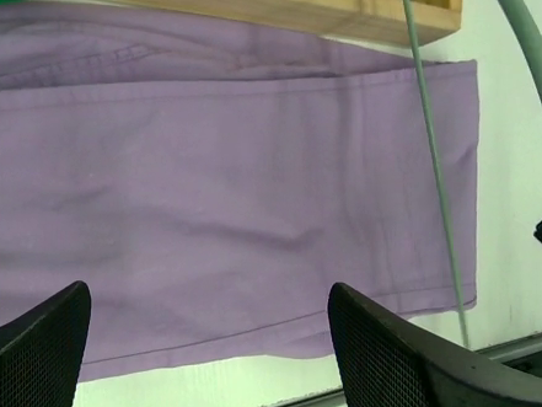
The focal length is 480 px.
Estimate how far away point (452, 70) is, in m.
0.42
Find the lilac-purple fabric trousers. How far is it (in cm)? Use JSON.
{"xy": [205, 169], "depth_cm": 33.3}
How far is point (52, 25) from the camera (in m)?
0.29
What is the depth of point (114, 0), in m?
0.32
